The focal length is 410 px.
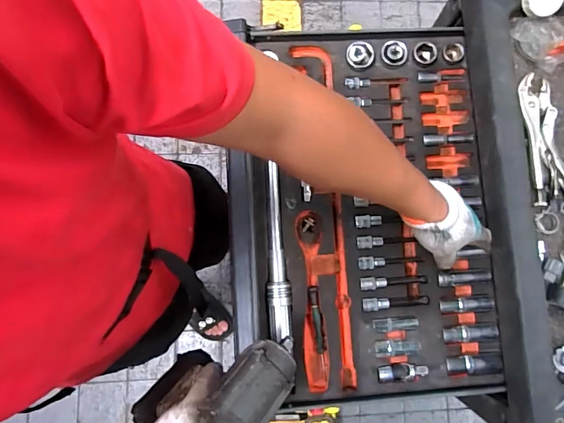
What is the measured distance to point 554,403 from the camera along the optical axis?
46.0 cm

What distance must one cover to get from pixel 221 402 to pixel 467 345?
0.364 m

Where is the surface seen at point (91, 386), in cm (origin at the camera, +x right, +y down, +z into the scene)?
(-61.2, 56.7, 138.9)

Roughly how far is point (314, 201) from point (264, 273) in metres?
0.128

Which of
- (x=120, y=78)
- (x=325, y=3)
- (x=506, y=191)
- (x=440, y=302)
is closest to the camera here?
(x=120, y=78)

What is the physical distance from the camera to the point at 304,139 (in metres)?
0.350

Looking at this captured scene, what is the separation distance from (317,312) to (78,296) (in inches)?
12.80

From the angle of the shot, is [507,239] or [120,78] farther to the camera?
[507,239]

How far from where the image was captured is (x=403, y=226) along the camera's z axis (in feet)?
1.980

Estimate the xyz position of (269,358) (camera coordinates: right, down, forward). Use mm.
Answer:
(-13, 164, 459)

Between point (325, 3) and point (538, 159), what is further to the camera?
point (325, 3)

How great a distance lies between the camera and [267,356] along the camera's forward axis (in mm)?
460

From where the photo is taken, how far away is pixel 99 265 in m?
0.357

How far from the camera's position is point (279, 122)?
0.333 meters

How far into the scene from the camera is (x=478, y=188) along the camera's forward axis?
0.590m

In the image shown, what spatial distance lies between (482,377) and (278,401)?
30.9cm

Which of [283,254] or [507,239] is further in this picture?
[283,254]

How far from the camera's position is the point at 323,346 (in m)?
0.585

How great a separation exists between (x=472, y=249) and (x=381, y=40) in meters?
0.346

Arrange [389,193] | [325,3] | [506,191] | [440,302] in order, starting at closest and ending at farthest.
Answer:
[389,193], [506,191], [440,302], [325,3]

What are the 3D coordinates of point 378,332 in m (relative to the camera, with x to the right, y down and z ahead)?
(0.139, 0.173, 0.573)

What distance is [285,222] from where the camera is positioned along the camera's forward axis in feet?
1.945

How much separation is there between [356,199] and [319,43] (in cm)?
25.2
